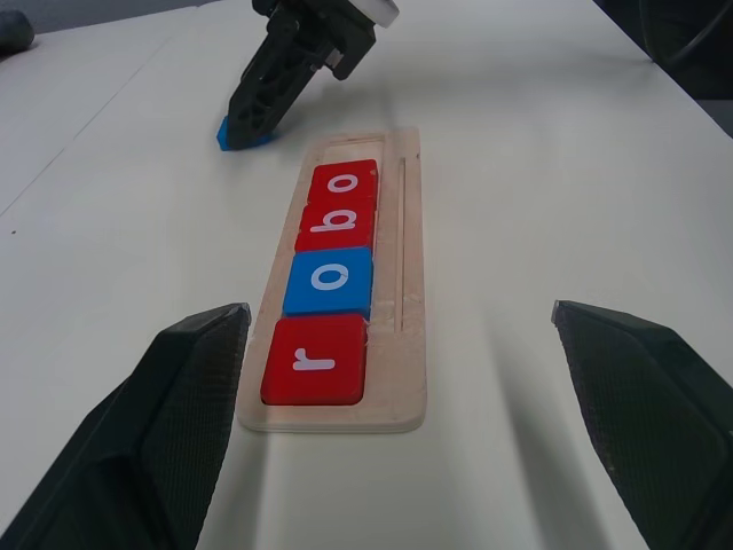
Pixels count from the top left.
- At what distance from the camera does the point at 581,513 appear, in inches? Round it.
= 4
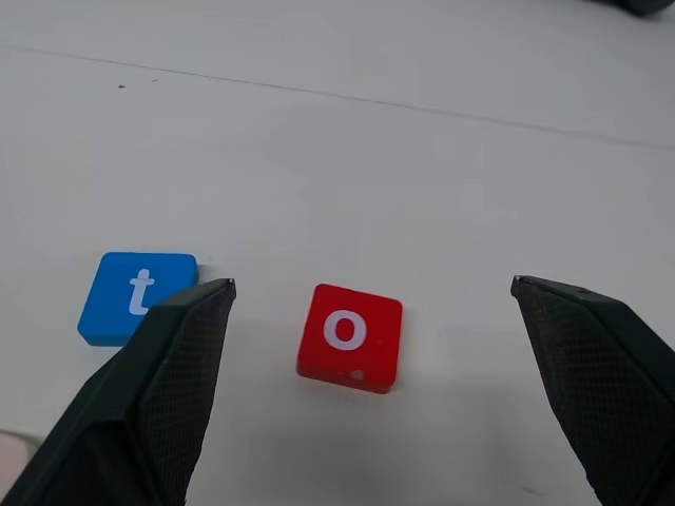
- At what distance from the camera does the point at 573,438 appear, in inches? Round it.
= 3
